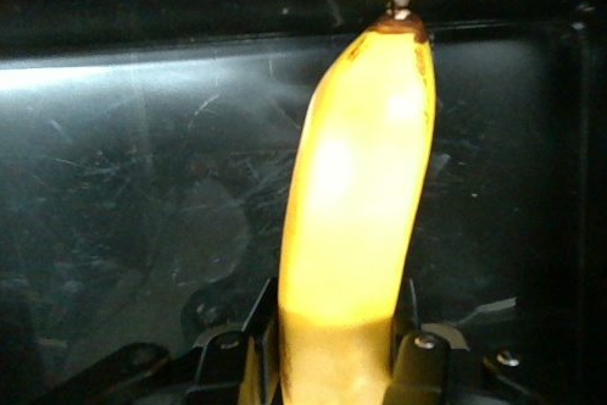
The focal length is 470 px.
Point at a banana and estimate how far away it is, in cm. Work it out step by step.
Pixel: (360, 167)
Edge pixels: (288, 208), (411, 230)
Apparent size = sqrt((411 - 288)**2 + (230 - 208)**2) = 125 px
True size ~ 3.4 cm
Depth = focal length * true size / apparent size = 470 * 3.4 / 125 = 12.8 cm
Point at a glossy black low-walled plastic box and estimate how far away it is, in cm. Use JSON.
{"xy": [149, 70], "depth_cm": 17.2}
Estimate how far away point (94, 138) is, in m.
0.176
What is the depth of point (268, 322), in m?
0.130
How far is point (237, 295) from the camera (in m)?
0.187
